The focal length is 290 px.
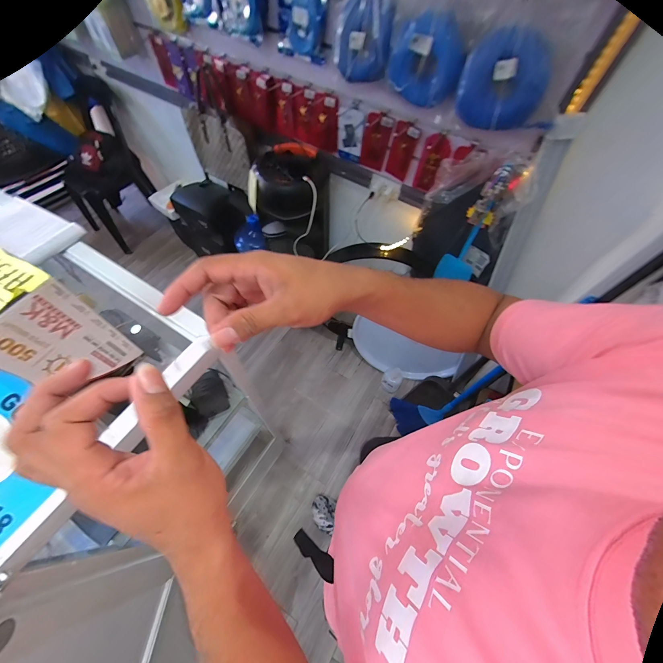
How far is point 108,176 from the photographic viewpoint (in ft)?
5.041

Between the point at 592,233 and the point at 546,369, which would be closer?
the point at 546,369

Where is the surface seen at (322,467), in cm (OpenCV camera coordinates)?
(-4.0, 63.4, 134.7)

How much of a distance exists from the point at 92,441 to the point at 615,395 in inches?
13.52

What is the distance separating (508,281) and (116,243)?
2064 mm

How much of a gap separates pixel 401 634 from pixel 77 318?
42.4 cm

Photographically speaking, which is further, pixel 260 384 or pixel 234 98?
pixel 260 384

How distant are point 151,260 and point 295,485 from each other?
1.616m

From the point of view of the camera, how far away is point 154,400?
17.7 cm

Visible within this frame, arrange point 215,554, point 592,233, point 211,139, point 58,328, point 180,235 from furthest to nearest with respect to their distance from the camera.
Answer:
point 180,235, point 211,139, point 592,233, point 58,328, point 215,554

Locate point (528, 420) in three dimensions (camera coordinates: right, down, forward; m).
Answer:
(0.159, 0.072, 0.233)

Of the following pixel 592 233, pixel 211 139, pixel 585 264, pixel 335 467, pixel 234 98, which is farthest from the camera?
pixel 335 467

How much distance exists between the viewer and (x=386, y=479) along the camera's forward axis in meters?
0.340

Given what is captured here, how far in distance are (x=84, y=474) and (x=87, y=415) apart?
1.29 inches

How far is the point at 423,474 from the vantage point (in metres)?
0.285

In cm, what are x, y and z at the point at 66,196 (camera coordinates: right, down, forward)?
(-154.0, -78.6, 168.1)

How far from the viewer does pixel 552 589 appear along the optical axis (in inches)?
5.81

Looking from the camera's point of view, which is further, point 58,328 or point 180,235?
point 180,235

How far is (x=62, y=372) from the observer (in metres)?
0.183

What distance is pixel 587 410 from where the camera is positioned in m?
0.211

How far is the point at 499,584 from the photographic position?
16.4cm

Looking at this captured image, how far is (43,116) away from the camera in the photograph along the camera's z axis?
54.81 inches

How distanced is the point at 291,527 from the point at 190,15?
5.945 ft
